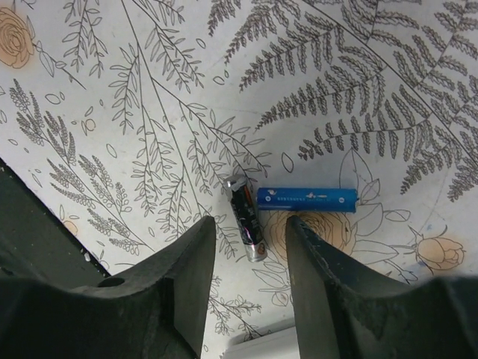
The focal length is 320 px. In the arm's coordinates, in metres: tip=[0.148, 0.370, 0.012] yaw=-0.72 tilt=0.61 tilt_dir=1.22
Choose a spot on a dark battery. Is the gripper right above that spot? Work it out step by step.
Dark battery: at (246, 213)
Where the gripper would land: (250, 222)
Offset right in the image ≈ 0.000 m
Offset up in the image ≈ 0.005 m
Image right, in the arm's axes = (cos(yaw), sin(yaw)) = (cos(-0.72), sin(-0.72)) = (0.752, -0.659)
Image up, in the arm's axes = (-sin(yaw), cos(yaw)) = (0.659, 0.752)
Move = offset right × image right + offset up × image up = 0.000 × (0.752, -0.659) + 0.005 × (0.659, 0.752) = (0.003, 0.004) m
Target = tip + move = (0.148, 0.370) + (0.003, 0.004) = (0.151, 0.374) m
Length of the move = √(0.003² + 0.004²) = 0.005 m
Lined up (within 0.02 m)? 0.005 < 0.02, so yes
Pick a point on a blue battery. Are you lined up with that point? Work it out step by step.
Blue battery: at (307, 199)
Where the gripper would land: (250, 222)
Offset right in the image ≈ 0.026 m
Offset up in the image ≈ 0.015 m
Image right, in the arm's axes = (cos(yaw), sin(yaw)) = (cos(-0.72), sin(-0.72)) = (0.752, -0.659)
Image up, in the arm's axes = (-sin(yaw), cos(yaw)) = (0.659, 0.752)
Move = offset right × image right + offset up × image up = 0.026 × (0.752, -0.659) + 0.015 × (0.659, 0.752) = (0.029, -0.006) m
Target = tip + move = (0.148, 0.370) + (0.029, -0.006) = (0.177, 0.364) m
Length of the move = √(0.029² + (-0.006)²) = 0.030 m
Lined up (within 0.02 m)? 0.030 ≥ 0.02, so no
